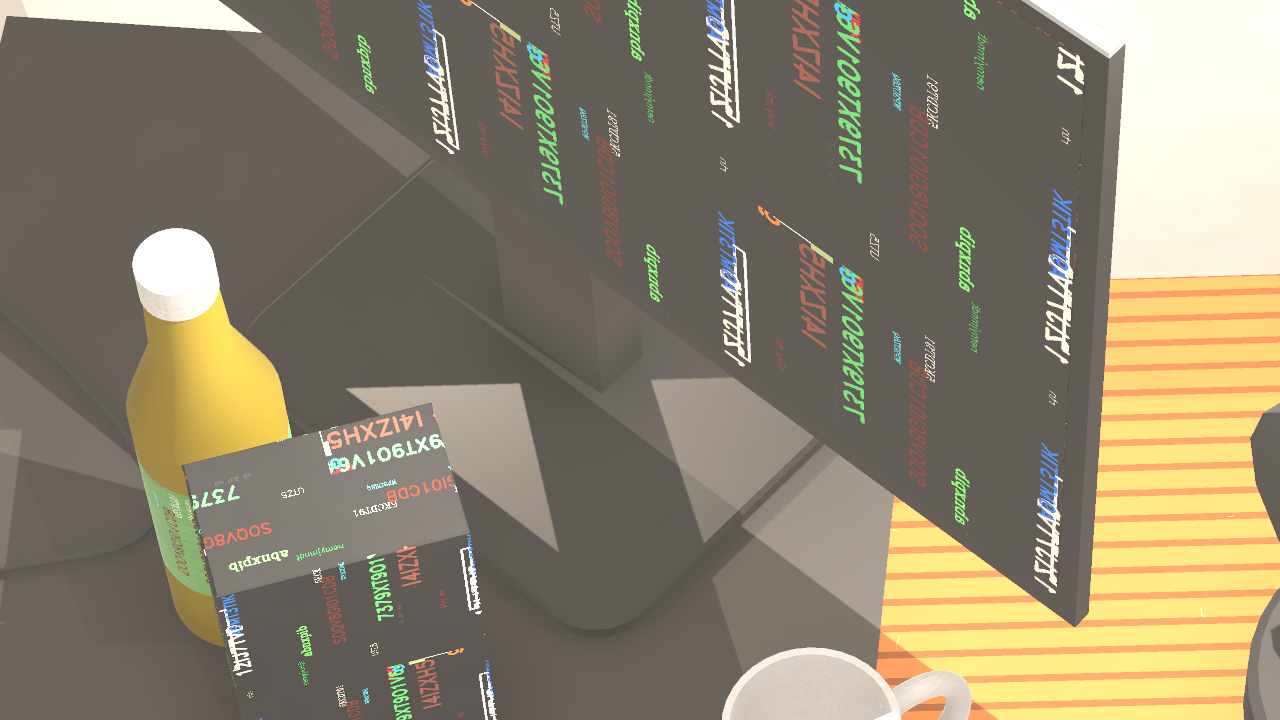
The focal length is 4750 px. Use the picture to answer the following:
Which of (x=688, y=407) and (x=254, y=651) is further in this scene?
(x=688, y=407)

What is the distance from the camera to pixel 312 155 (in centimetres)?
205.3

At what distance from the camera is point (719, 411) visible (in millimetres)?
1959

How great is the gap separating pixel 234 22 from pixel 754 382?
0.536 meters

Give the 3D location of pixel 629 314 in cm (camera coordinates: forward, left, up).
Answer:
(194.3, 0.4, 1.9)

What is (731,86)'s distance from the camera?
5.490 feet

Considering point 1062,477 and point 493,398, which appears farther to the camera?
point 493,398

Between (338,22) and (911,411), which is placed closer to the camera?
(911,411)

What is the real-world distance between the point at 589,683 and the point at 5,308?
311mm

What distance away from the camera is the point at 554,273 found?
1.919 meters

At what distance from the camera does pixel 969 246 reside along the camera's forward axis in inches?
64.03

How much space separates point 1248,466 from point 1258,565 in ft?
0.155

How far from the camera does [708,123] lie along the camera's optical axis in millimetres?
1706

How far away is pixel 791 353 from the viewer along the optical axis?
178.5cm

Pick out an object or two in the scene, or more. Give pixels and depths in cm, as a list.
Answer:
- box (345,575): 174.7 cm

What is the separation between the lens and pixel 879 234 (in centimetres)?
166.8

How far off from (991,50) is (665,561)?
0.446 m

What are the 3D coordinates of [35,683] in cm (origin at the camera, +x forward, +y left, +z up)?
(191.4, 24.3, -13.0)
